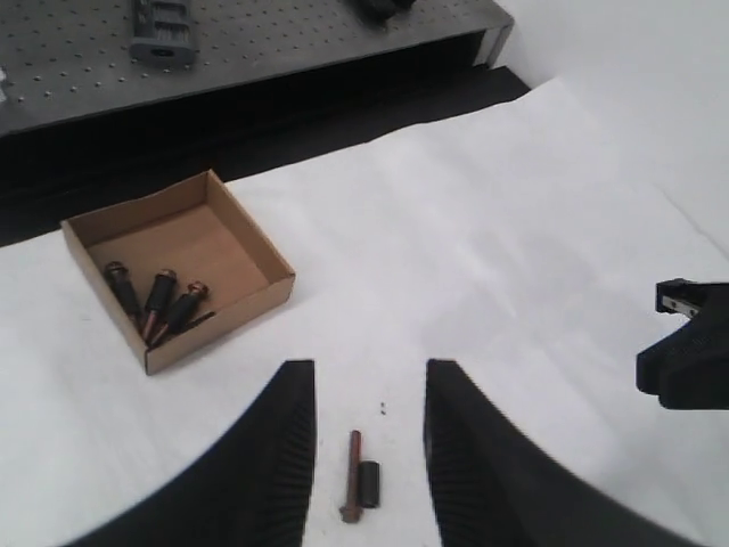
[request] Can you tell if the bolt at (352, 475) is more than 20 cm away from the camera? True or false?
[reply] True
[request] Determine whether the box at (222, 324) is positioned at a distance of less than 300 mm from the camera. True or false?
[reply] False
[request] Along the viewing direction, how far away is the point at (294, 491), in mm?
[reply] 92 mm
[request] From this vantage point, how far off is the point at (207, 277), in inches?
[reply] 21.7 in
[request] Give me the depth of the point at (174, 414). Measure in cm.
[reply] 47.3 cm
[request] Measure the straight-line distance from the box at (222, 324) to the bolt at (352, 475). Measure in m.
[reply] 0.171 m
